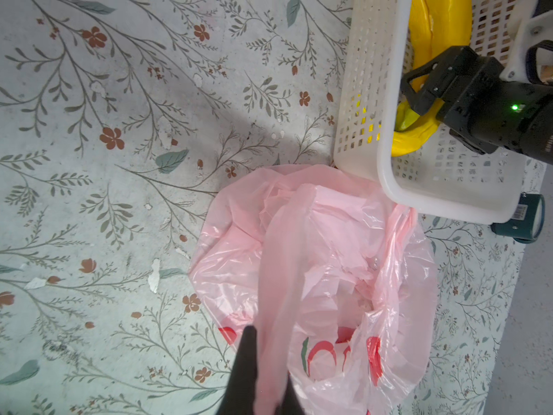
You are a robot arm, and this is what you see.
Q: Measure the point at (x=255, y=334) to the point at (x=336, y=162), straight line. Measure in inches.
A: 9.4 in
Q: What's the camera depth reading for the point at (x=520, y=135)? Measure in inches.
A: 8.6 in
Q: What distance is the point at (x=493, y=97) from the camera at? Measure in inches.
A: 9.5 in
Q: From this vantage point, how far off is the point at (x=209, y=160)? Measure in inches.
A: 9.2 in
